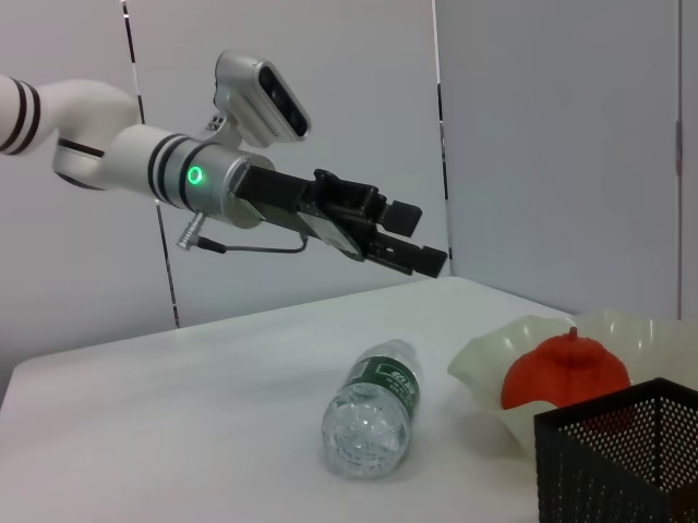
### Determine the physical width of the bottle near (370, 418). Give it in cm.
about 5.9 cm

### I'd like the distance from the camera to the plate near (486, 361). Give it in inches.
about 20.3 in

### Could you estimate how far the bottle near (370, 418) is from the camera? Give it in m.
about 0.438 m

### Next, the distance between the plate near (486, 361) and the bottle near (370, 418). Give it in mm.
about 123 mm

